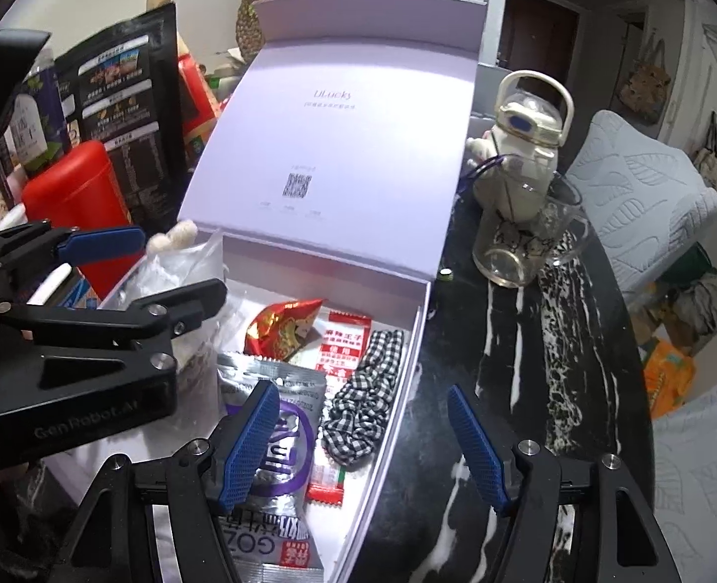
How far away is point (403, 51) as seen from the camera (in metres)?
0.214

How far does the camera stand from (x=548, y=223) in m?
0.212

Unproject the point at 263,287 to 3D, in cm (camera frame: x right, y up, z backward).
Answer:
(-8.2, 0.4, -25.5)

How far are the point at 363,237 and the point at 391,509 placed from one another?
0.176 metres

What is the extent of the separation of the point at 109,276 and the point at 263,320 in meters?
0.182

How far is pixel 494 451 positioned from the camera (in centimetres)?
7.3

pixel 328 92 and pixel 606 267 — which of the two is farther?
pixel 606 267

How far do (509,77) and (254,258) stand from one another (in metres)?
0.348

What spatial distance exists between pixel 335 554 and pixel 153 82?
412 millimetres

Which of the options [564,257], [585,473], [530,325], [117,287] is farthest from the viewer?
[564,257]

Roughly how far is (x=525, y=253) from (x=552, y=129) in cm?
16.5

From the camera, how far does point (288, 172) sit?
0.714 ft

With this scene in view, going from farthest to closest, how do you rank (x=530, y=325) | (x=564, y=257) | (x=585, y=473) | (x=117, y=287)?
1. (x=564, y=257)
2. (x=530, y=325)
3. (x=117, y=287)
4. (x=585, y=473)

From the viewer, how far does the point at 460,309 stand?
259 millimetres

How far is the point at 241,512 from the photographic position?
107 millimetres

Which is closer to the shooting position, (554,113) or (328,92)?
(328,92)

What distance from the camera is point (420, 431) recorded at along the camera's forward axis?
185 millimetres

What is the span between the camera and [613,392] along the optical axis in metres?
0.198

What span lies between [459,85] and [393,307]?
194mm

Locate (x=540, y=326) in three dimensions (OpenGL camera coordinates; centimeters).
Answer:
(17.1, -3.1, -24.9)

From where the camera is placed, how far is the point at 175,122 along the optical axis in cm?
23.9

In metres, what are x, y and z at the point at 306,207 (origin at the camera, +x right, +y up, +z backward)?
(-0.038, 0.061, -0.213)

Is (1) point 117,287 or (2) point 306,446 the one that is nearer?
(2) point 306,446
